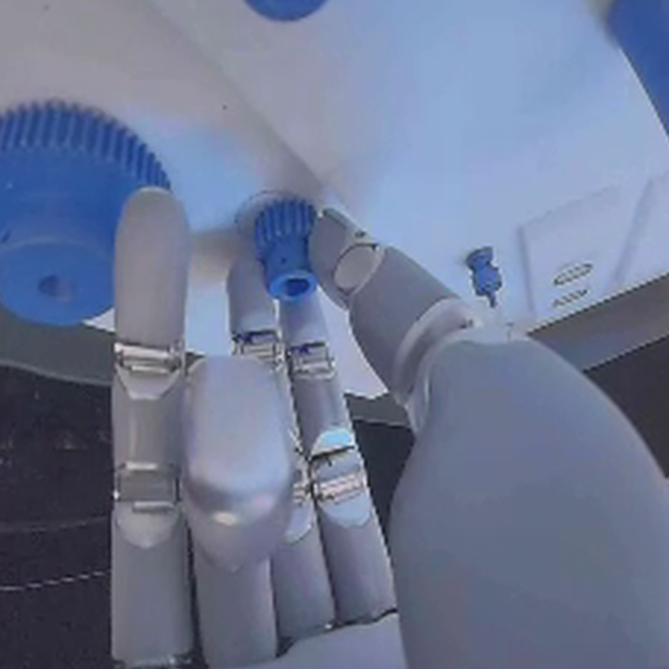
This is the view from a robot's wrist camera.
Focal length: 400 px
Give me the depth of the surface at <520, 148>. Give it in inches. 4.4 inches, roughly.
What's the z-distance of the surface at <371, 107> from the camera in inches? Its depth is about 3.5 inches.
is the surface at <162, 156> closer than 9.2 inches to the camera yes
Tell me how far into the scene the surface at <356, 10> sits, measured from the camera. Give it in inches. It's 2.6 inches away.
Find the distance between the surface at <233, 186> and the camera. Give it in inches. Roughly 4.5 inches.
